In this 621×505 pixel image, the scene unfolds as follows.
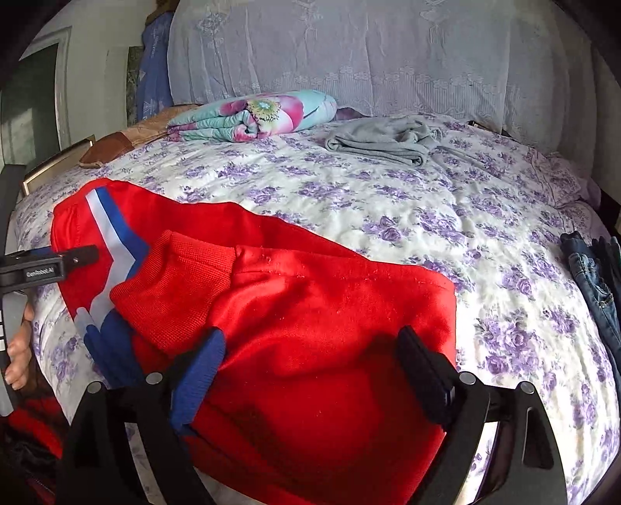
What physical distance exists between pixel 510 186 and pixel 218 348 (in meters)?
0.651

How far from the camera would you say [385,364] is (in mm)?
105

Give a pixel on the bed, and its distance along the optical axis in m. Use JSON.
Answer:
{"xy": [388, 202], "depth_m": 0.280}

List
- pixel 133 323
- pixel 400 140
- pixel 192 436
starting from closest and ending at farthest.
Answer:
pixel 192 436
pixel 133 323
pixel 400 140

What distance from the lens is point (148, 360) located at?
103mm

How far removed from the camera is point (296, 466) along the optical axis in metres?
0.073

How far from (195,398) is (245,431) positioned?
0.028m

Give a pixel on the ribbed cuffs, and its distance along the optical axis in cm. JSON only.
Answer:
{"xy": [174, 287], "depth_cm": 13.0}

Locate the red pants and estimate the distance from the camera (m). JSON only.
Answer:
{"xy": [310, 311], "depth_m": 0.121}

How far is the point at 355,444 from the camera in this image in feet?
0.257

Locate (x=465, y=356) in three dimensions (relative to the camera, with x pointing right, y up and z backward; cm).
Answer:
(9.8, -5.8, -12.3)

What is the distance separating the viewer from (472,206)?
0.312m

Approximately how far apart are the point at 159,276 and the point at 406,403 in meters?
0.160

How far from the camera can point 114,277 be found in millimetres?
154

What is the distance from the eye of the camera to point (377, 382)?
0.098m

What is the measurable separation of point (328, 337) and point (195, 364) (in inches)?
2.47

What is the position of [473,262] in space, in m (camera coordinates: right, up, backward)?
(0.162, 0.003, -0.202)

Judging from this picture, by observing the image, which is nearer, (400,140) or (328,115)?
(400,140)

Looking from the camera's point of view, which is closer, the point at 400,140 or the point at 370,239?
the point at 370,239

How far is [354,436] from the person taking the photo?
0.081 meters
